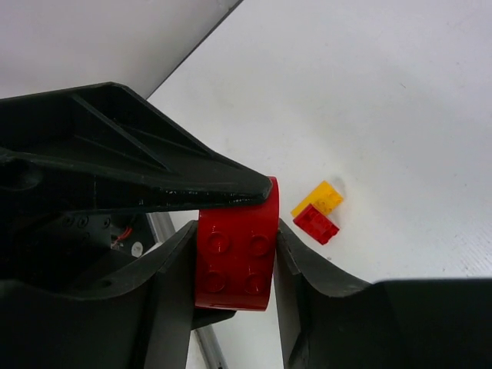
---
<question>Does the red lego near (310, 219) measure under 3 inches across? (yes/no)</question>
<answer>yes</answer>
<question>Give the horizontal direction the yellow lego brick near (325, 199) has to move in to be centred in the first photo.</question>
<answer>left</answer>
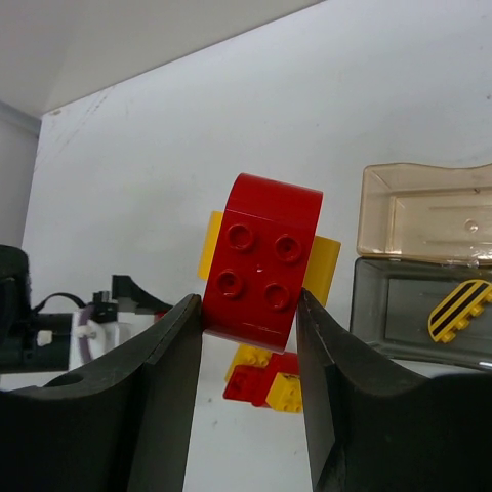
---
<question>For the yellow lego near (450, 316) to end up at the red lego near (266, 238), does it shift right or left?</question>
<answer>left</answer>
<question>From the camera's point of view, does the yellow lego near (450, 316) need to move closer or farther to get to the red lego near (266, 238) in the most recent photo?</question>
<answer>closer</answer>
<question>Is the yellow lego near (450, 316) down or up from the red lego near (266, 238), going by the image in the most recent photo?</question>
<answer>down</answer>
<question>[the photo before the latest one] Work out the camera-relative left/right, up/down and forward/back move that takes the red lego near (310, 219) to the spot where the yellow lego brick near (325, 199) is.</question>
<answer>1 inch right, 1 inch up and 1 inch forward</answer>
